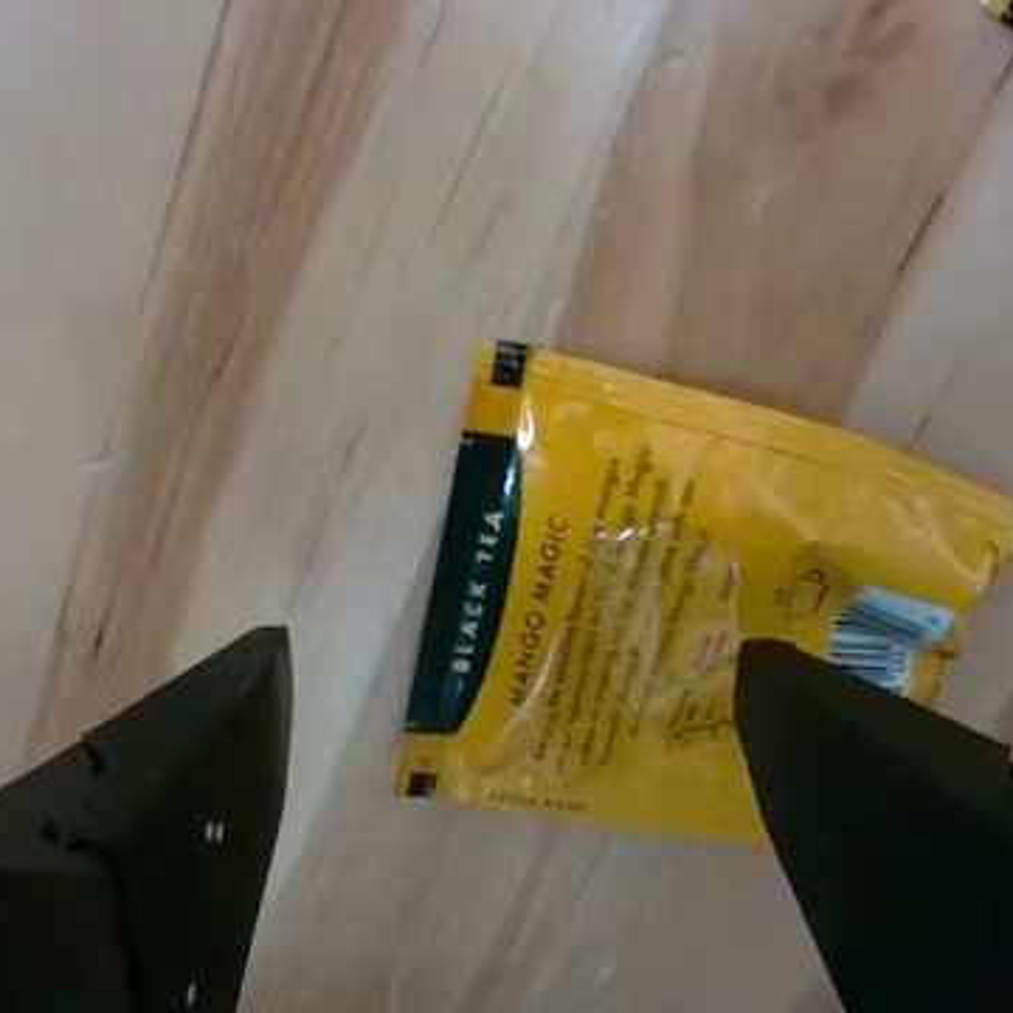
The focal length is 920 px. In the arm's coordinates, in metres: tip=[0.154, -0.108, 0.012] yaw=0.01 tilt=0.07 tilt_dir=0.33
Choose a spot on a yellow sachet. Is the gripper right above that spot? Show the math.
Yellow sachet: at (676, 521)
Spot straight below the gripper: (511, 623)
Error right in the picture ≈ 0.020 m
Error up in the picture ≈ 0.014 m
Picture right, in the arm's axes = (cos(yaw), sin(yaw)) = (cos(0.01), sin(0.01)) = (1.000, 0.010)
Picture up, in the arm's axes = (-sin(yaw), cos(yaw)) = (-0.010, 1.000)
Move = error right · picture right + error up · picture up = 0.020 · (1.000, 0.010) + 0.014 · (-0.010, 1.000) = (0.020, 0.014) m
Goal = tip + move = (0.154, -0.108) + (0.020, 0.014) = (0.174, -0.094) m
Distance to move = √(0.020² + 0.014²) = 0.024 m
Lined up (within 0.02 m)? 0.024 ≥ 0.02, so no
